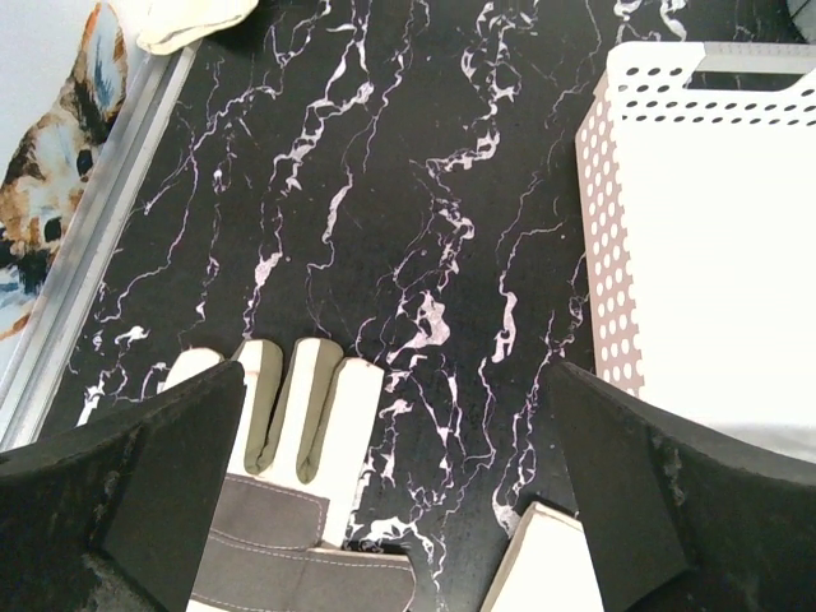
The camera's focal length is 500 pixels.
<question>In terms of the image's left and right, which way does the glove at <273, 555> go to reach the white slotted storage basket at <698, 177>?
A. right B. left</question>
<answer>A</answer>
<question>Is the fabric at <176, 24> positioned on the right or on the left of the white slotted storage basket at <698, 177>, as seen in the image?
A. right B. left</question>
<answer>B</answer>
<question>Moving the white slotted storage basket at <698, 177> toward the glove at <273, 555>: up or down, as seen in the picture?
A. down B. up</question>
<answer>A</answer>
